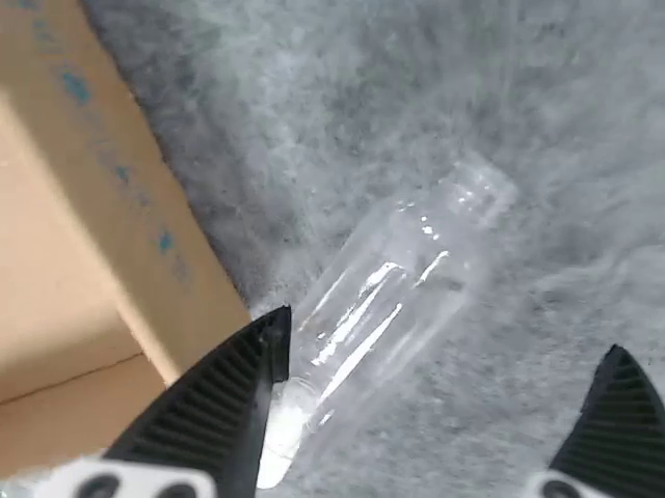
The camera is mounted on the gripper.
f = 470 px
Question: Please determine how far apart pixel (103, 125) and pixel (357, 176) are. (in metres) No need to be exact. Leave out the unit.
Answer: 0.07

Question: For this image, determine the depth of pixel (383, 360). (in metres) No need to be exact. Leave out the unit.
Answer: 0.18

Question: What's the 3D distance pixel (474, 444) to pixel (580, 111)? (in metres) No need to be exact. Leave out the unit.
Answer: 0.14

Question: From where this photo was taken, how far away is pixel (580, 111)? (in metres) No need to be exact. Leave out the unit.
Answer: 0.14

